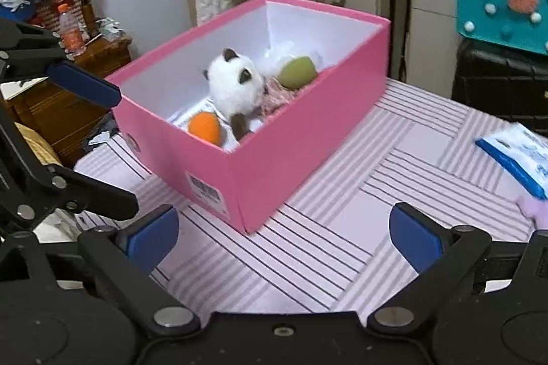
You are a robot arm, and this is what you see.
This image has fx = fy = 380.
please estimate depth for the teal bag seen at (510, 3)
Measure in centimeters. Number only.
73.6
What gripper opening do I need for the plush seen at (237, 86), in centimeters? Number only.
6.8
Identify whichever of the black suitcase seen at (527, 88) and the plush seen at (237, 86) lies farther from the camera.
black suitcase
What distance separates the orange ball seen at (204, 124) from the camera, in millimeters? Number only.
424
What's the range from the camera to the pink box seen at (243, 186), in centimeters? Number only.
30.1
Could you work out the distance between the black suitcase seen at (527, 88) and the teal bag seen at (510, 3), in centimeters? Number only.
22.0
